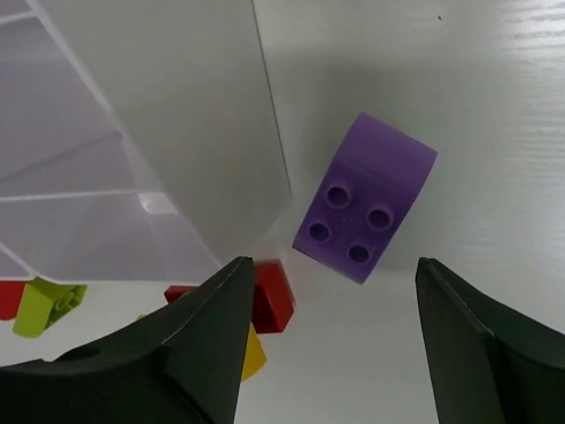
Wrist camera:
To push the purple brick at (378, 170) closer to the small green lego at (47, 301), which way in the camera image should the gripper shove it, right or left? Left
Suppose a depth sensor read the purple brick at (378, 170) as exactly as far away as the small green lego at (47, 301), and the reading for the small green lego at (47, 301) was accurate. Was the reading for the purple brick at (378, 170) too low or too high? Too high
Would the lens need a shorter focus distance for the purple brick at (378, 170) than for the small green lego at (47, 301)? Yes
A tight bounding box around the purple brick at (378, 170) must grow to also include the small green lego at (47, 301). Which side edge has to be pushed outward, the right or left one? Left
